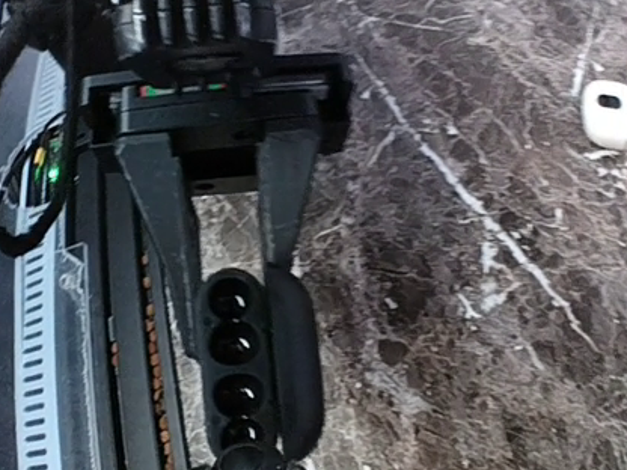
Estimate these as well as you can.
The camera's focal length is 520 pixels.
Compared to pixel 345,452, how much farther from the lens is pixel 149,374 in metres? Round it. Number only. 0.04
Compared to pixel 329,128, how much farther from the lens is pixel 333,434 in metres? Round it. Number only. 0.07
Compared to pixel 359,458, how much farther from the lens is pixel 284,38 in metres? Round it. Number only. 0.16
